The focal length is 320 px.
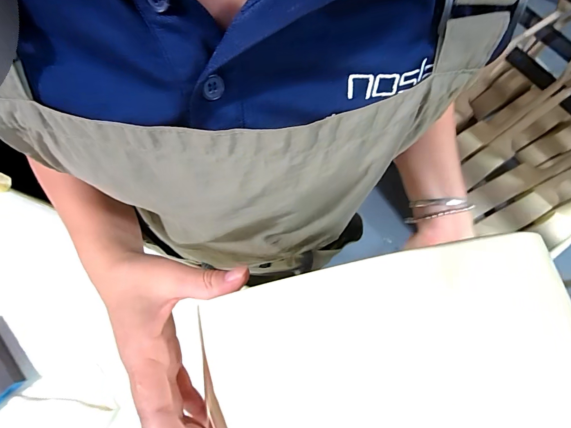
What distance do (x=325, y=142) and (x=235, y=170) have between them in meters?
0.047

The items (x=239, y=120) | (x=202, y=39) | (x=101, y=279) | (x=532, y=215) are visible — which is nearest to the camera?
(x=202, y=39)

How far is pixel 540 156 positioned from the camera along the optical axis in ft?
3.728

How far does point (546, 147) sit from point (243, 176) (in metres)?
1.301

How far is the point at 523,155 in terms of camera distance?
3.876ft

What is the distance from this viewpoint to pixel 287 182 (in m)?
0.169

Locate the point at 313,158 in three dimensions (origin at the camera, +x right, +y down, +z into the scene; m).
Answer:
(0.014, -0.028, 0.162)

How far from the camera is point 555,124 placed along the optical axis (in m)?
1.050

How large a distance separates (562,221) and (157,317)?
1057mm

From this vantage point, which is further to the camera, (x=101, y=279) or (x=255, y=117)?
(x=101, y=279)

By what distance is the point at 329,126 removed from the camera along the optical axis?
0.152 m

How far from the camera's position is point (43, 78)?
14.6 cm

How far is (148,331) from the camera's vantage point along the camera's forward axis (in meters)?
0.195

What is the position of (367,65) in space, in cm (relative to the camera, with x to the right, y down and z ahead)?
(3.6, -6.6, 14.2)

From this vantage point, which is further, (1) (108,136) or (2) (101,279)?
(2) (101,279)

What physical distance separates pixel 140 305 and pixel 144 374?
0.039 metres

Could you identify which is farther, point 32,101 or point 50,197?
point 50,197

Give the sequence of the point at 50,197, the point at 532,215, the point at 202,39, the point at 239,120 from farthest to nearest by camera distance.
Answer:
1. the point at 532,215
2. the point at 50,197
3. the point at 239,120
4. the point at 202,39

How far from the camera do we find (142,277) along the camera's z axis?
208 millimetres

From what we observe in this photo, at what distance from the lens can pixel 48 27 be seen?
0.448ft

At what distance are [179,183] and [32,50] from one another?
0.295 ft

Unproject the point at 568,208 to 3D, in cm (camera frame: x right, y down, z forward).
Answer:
(73.3, -1.6, 88.6)
